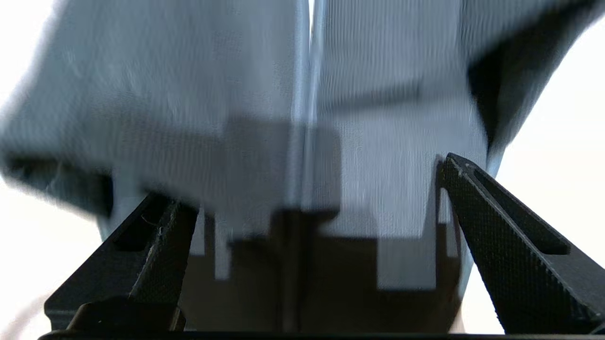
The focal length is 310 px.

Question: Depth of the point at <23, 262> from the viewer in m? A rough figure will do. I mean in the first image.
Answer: It's about 0.15m away.

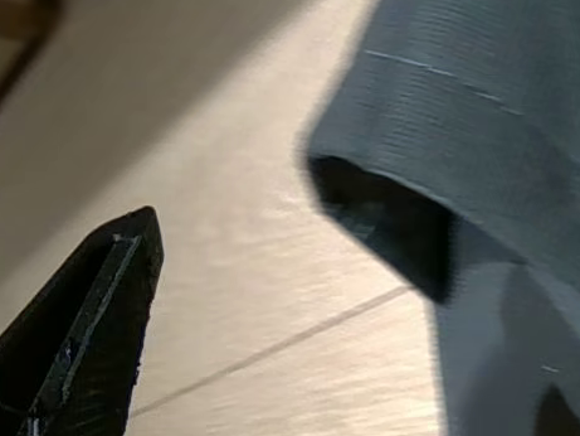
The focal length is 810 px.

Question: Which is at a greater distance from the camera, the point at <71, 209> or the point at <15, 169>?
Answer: I'd go with the point at <15, 169>.

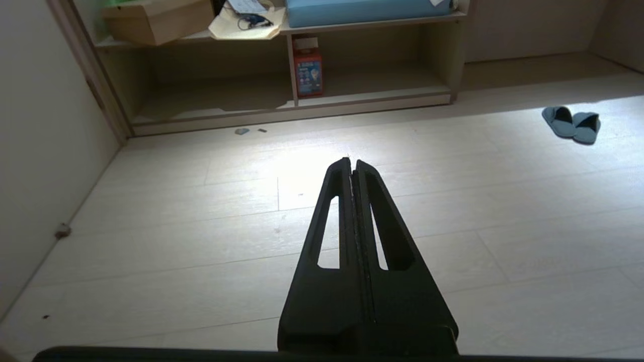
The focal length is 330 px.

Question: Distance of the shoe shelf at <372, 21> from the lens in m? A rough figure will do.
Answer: Roughly 1.38m from the viewpoint.

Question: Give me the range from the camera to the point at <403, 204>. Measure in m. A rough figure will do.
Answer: 1.11m from the camera.

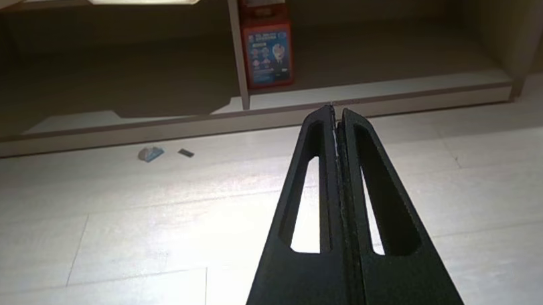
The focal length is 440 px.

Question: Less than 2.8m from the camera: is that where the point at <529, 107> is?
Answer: Yes

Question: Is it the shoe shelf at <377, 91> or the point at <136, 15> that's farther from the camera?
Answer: Farther: the point at <136, 15>

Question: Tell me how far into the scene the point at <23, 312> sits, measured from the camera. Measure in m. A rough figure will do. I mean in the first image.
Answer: Maybe 0.15m.

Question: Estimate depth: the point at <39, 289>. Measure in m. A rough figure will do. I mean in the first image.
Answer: 0.15m, roughly.

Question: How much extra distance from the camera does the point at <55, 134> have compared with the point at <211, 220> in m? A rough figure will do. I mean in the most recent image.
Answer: The point at <55, 134> is farther by 0.18m.

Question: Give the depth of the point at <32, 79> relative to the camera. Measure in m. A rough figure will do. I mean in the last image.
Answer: I'd estimate 1.38m.

